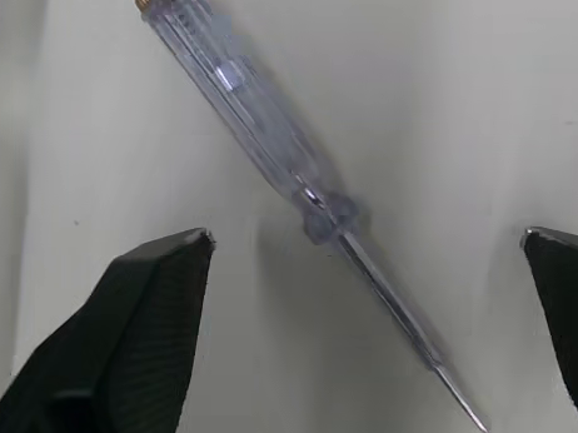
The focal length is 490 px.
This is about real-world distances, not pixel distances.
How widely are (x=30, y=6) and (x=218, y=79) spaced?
0.054 metres

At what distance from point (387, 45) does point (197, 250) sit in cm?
6.1

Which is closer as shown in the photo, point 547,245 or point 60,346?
point 60,346

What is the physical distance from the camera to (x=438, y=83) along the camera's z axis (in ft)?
0.348

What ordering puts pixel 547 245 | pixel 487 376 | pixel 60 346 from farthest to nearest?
pixel 487 376 → pixel 547 245 → pixel 60 346

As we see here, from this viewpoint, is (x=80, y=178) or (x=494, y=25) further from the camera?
(x=80, y=178)

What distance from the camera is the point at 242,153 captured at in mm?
116

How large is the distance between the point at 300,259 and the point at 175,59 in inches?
2.20

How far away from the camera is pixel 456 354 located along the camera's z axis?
11.0 centimetres

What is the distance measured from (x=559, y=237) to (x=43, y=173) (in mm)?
123

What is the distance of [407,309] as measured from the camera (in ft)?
0.367

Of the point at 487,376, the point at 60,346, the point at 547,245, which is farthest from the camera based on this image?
the point at 487,376

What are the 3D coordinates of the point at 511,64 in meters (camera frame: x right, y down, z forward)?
(0.049, -0.034, 0.102)

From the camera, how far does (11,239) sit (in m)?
0.135

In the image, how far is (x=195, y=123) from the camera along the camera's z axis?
11.7cm

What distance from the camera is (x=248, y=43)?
0.368ft

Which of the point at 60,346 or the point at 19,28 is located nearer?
the point at 60,346

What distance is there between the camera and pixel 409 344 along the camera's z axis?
11.3 centimetres

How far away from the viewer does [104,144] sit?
0.408 feet

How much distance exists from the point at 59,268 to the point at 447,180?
0.101m

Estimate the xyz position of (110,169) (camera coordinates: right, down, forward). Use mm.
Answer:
(-44, -12, 125)

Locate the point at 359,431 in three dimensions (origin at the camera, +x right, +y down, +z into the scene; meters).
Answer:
(0.017, 0.052, 0.118)
